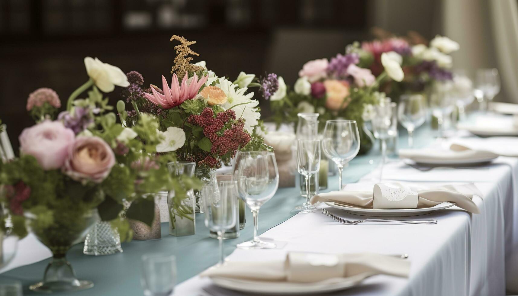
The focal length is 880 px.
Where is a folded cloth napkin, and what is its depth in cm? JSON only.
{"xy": [313, 267], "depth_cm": 136.3}
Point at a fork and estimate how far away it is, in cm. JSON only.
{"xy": [376, 220], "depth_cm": 175.9}
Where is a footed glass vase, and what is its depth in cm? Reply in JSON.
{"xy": [59, 250], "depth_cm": 140.8}
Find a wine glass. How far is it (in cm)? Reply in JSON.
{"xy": [256, 186], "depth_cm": 152.9}
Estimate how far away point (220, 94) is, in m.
1.795
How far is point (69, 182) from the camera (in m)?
1.352
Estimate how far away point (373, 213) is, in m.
1.789
